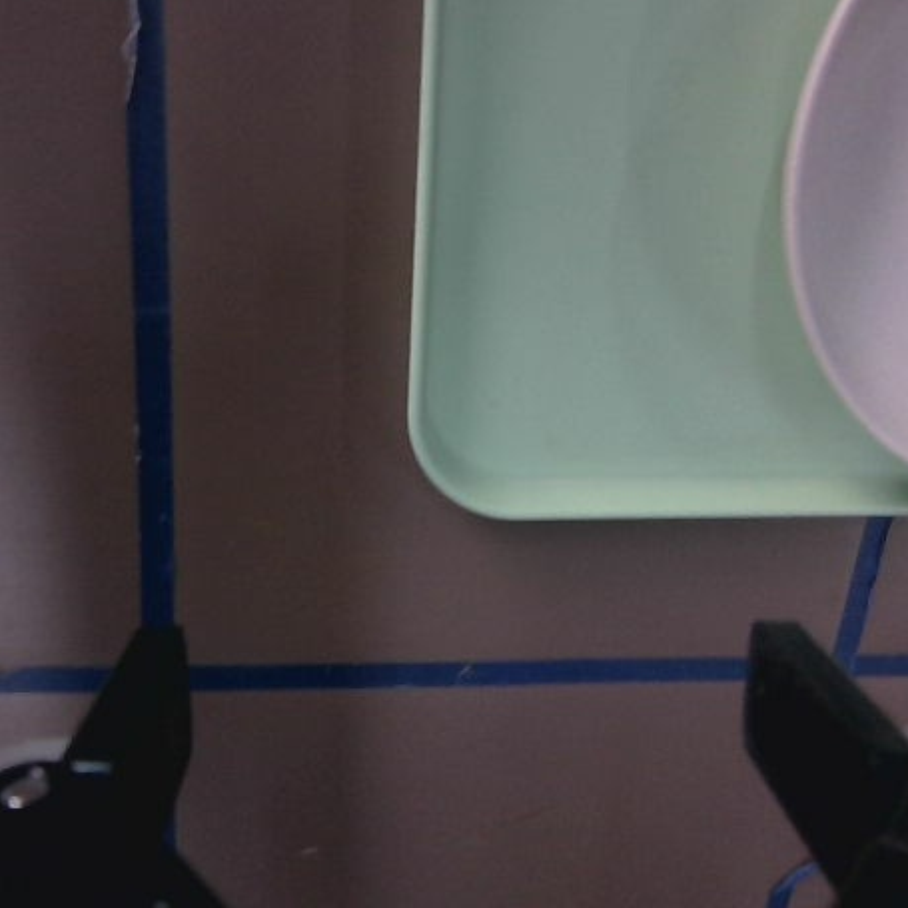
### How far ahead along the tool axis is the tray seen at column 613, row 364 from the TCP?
0.13 meters

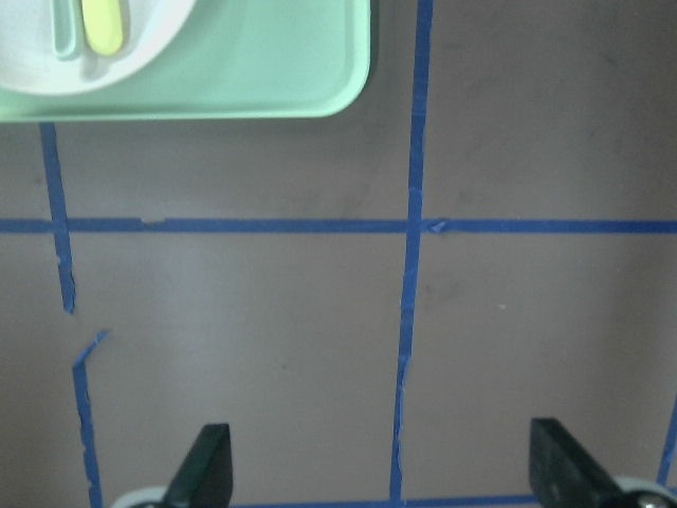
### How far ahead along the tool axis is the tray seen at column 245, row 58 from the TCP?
0.17 meters

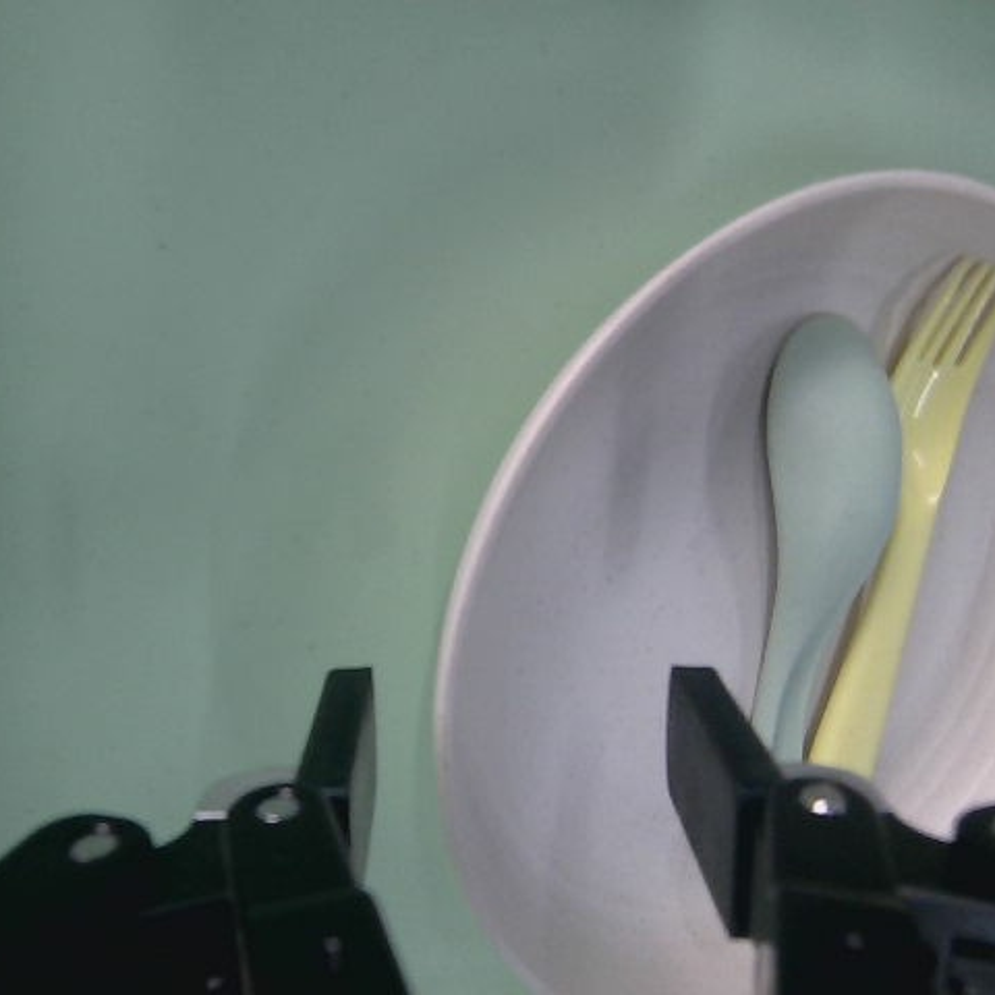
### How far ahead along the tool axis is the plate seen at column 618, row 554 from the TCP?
0.04 meters

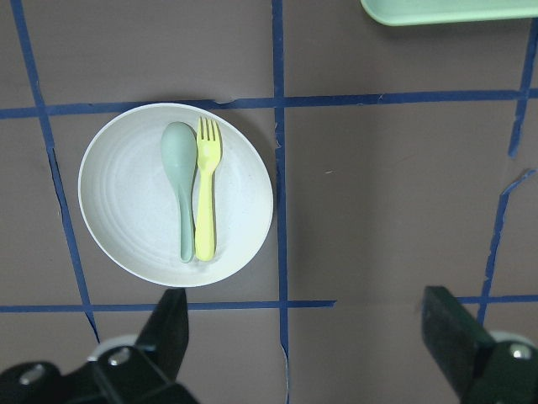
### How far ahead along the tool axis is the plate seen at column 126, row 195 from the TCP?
0.26 meters

